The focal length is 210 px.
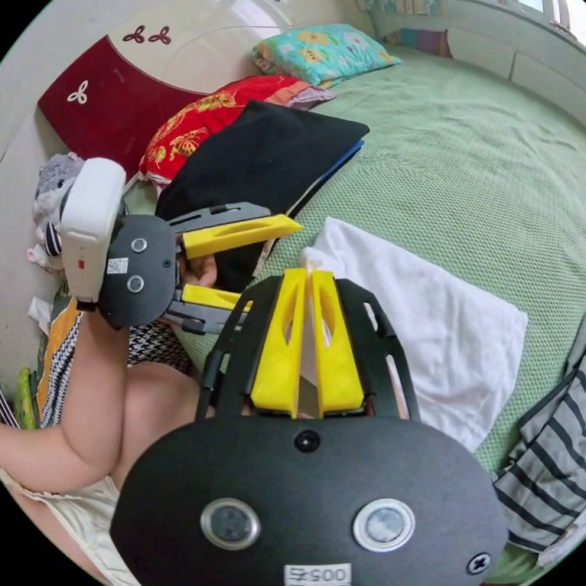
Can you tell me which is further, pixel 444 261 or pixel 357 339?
pixel 444 261

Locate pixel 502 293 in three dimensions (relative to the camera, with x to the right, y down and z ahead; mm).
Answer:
(249, 6, 177)

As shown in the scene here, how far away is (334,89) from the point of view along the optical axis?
463 millimetres

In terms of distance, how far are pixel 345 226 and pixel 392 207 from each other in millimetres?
81

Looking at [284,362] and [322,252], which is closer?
[284,362]

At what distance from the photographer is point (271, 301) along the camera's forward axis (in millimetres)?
96

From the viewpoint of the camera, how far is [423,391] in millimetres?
166

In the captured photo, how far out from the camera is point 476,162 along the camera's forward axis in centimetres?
23.6

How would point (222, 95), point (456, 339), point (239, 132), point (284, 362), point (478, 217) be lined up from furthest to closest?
point (222, 95), point (239, 132), point (478, 217), point (456, 339), point (284, 362)

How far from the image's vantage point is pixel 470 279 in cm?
19.7

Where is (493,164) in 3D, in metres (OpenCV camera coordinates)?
(0.347, -0.220, 0.223)

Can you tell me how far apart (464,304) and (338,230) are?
16.6cm

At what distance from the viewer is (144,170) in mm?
493

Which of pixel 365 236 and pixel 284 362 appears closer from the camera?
pixel 284 362

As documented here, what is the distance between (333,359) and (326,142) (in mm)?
329

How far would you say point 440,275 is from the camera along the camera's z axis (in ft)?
0.63

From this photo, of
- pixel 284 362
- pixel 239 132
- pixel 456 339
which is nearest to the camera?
pixel 284 362

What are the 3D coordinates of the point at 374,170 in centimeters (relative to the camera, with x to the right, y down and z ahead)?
(12.8, -19.6, 29.0)

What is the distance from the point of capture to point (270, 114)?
30.4 centimetres

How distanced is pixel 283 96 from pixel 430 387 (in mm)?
663

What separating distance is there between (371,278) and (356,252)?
36 mm

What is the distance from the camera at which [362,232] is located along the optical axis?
239 millimetres

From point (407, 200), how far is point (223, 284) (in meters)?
0.27
